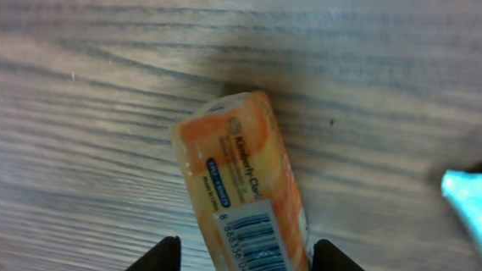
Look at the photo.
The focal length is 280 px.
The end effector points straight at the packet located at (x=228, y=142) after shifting 0.5 centimetres to the left and 4.3 centimetres up.
